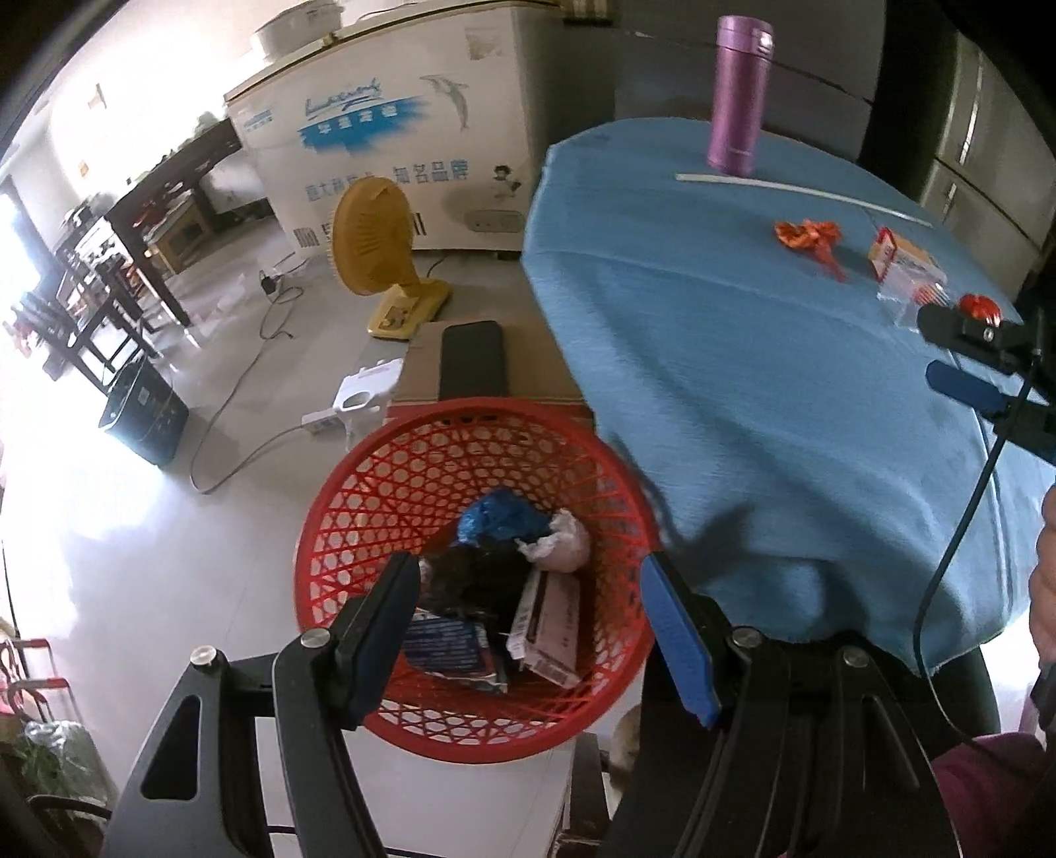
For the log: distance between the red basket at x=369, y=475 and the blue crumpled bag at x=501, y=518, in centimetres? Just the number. 10.6
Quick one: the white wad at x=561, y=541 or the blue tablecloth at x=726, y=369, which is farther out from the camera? white wad
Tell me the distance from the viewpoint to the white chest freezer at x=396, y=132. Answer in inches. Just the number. 32.5
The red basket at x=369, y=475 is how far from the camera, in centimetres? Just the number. 28.6
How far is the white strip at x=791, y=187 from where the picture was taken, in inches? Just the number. 13.9
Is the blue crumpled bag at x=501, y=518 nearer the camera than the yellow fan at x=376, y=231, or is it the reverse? blue crumpled bag
